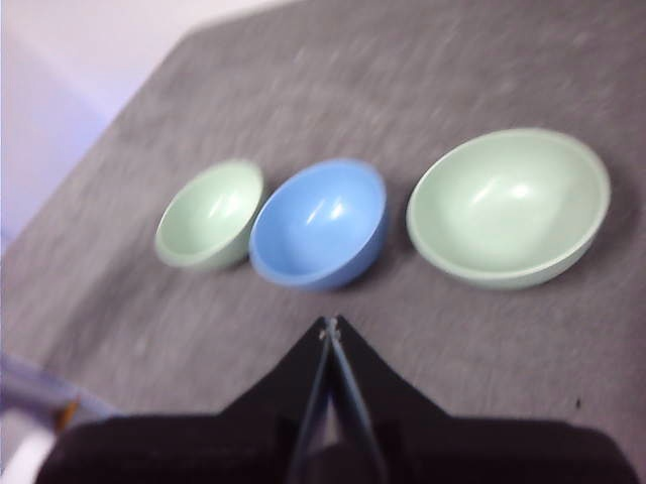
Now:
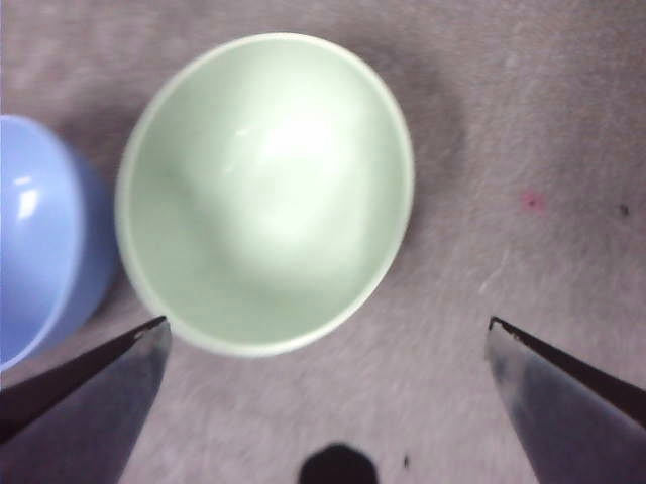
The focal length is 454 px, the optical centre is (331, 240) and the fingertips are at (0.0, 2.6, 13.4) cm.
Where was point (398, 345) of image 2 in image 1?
[580, 326]
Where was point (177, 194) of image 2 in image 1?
[434, 214]
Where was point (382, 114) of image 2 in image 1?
[588, 177]
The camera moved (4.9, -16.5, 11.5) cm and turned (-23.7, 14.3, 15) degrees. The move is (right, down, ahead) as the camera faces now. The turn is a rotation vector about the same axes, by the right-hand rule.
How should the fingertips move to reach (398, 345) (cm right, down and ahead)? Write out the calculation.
Same point in image 1: (580, 326)
Lens distortion: small
With the camera's turn undone = (580, 326) rotated by (23.7, -14.3, -15) degrees = (442, 88)
Shift in y = 88 - 345 = -257 px
Pixels from centre = 88 - 240 = -152 px
Depth = (focal length * move down - pixels from centre * move ahead) / shift = (454 * (-16.5) - (-152) * 11.5) / (-257) = (-7491 - (-1748)) / (-257) = -5743 / (-257) = 22.3 cm
Right of the camera = (x - centre x) * depth / focal length = (398 - 331) * 22.3 / 454 = 3.3 cm
Down from the camera = (y - centre y) * depth / focal length = (345 - 240) * 22.3 / 454 = 5.2 cm
Offset = (right, down, depth) - fingertips = (3.3, 5.2, 22.3) - (0.0, 2.6, 13.4) = (3.3, 2.6, 8.9) cm
Is that point where the fingertips would close? no
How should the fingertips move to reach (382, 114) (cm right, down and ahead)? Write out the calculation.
Same point in image 1: (588, 177)
Lens distortion: small
With the camera's turn undone = (588, 177) rotated by (23.7, -14.3, -15) degrees = (435, -78)
Shift in y = -78 - 114 = -192 px
Pixels from centre = -78 - 240 = -318 px
Depth = (focal length * move down - pixels from centre * move ahead) / shift = (454 * (-16.5) - (-318) * 11.5) / (-192) = (-7491 - (-3657)) / (-192) = -3834 / (-192) = 20.0 cm
Right of the camera = (x - centre x) * depth / focal length = (382 - 331) * 20.0 / 454 = 2.2 cm
Down from the camera = (y - centre y) * depth / focal length = (114 - 240) * 20.0 / 454 = -5.6 cm
Offset = (right, down, depth) - fingertips = (2.2, -5.6, 20.0) - (0.0, 2.6, 13.4) = (2.2, -8.2, 6.6) cm
Is that point where the fingertips would close? no
